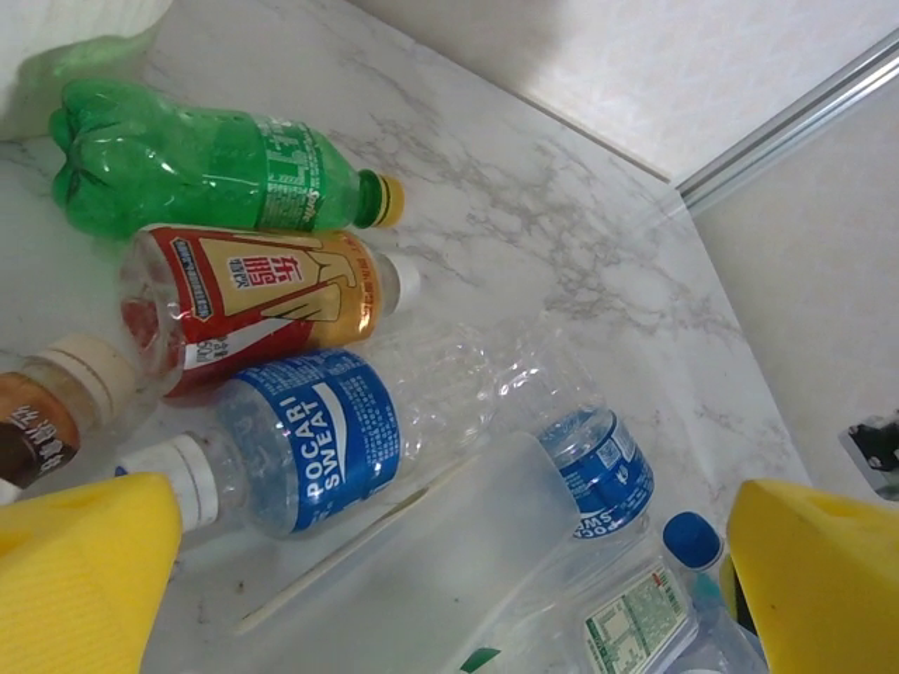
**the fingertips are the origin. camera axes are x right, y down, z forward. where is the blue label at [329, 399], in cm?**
(-4.3, -0.7, 9.9)

